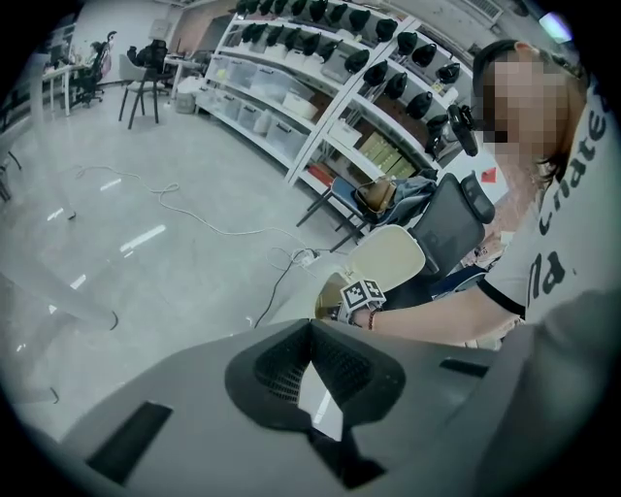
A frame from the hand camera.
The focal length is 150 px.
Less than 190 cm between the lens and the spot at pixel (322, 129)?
Yes.

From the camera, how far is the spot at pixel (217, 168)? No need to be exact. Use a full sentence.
The spot at pixel (217, 168) is at a depth of 102 cm.

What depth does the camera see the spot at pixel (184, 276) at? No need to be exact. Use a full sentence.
Looking through the camera, the spot at pixel (184, 276) is about 53 cm away.

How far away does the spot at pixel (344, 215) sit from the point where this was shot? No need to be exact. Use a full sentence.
The spot at pixel (344, 215) is at a depth of 151 cm.

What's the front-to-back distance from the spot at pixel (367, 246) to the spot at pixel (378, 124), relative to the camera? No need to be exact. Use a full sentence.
Taking the spot at pixel (367, 246) as the reference, the spot at pixel (378, 124) is farther away by 80 cm.

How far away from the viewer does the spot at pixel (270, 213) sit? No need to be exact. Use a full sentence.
Measured from the camera, the spot at pixel (270, 213) is 106 cm away.

